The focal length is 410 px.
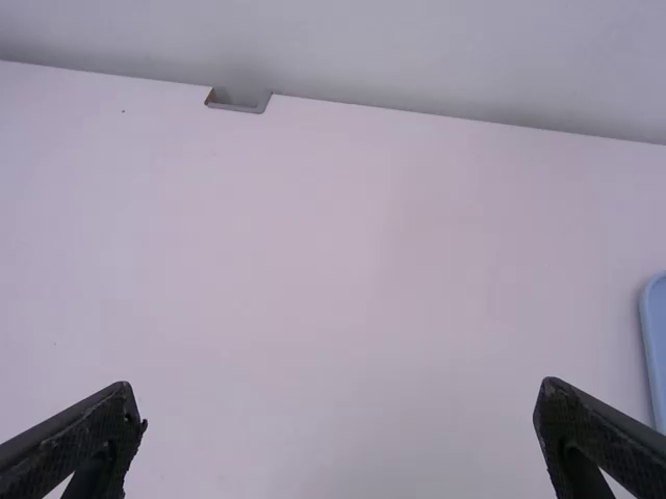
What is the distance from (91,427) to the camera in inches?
3.07

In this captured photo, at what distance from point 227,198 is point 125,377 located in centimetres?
16.1

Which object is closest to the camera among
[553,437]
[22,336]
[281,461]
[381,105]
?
[553,437]

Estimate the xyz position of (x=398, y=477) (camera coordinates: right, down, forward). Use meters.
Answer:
(0.038, 0.133, 0.241)

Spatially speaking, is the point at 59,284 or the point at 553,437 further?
the point at 59,284

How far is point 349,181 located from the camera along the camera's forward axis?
0.356m

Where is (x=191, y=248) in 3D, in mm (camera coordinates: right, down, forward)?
(-114, -4, 326)

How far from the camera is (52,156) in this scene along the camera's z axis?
0.384m

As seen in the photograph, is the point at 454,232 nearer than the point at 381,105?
Yes

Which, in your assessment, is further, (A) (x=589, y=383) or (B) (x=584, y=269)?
(B) (x=584, y=269)

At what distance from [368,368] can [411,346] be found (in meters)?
0.033

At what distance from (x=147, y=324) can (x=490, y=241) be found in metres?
0.267

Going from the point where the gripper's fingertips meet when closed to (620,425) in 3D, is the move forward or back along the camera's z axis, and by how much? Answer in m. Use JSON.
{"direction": "back", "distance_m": 0.026}

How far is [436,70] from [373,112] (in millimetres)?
70

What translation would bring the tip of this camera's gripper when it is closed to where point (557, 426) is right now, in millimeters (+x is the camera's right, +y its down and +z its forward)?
(46, 2, -9)

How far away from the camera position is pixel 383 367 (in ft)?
0.900

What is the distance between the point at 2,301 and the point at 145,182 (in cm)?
14.2

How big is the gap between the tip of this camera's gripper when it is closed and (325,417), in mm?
179

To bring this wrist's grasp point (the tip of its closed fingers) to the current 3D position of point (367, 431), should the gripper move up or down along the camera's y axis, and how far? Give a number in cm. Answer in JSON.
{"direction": "down", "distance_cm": 7.6}

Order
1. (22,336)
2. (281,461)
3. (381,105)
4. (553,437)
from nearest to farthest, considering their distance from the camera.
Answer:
(553,437)
(281,461)
(22,336)
(381,105)

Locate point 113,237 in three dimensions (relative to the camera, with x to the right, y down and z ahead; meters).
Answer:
(-0.182, -0.014, 0.335)

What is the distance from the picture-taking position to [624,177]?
349 millimetres

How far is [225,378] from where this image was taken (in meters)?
0.274

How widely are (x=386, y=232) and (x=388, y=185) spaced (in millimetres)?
48

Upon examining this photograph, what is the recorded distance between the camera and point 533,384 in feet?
0.869

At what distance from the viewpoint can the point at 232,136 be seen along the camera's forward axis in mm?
388

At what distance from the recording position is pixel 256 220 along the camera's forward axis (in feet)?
1.108
